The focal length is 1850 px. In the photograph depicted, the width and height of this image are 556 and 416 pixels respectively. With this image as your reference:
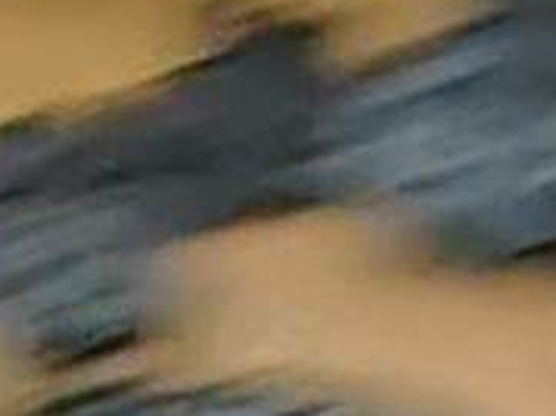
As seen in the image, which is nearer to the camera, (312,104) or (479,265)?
(479,265)

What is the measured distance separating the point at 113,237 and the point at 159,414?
7.8cm

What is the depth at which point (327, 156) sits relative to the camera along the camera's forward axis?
0.563 metres

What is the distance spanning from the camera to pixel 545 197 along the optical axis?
1.809ft

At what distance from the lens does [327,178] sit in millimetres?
555

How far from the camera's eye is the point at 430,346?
0.496 m

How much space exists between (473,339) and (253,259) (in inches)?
2.71

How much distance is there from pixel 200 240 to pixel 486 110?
11.0 centimetres

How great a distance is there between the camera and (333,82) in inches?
23.55

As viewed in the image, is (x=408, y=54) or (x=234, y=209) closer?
(x=234, y=209)

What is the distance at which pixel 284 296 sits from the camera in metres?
0.511

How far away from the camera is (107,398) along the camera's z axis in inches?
18.15

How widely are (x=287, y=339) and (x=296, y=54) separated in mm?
143

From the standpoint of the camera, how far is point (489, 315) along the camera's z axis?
0.511 m

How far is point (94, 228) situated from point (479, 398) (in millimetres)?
121

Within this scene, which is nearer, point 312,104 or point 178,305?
point 178,305

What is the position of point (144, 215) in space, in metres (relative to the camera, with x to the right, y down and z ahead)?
(-0.038, 0.002, 0.531)

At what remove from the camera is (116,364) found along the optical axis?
1.562 ft

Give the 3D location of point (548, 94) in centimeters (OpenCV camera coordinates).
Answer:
(8.6, -3.6, 58.7)

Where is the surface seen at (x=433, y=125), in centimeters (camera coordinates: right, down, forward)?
(4.8, -2.6, 57.5)
